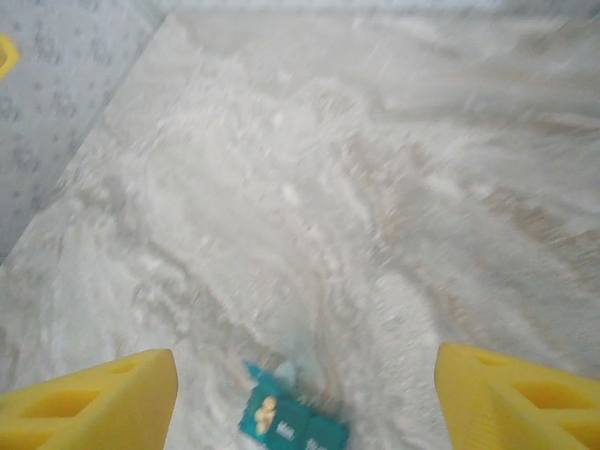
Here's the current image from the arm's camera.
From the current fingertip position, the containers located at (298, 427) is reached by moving 0.3 cm to the left, 18.8 cm down and 11.8 cm forward.
